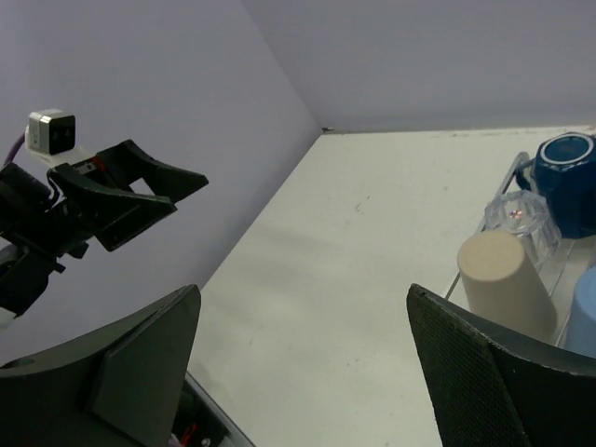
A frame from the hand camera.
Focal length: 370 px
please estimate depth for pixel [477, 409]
89 millimeters.

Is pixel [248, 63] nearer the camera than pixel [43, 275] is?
Nope.

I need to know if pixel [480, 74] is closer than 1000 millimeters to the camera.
Yep.

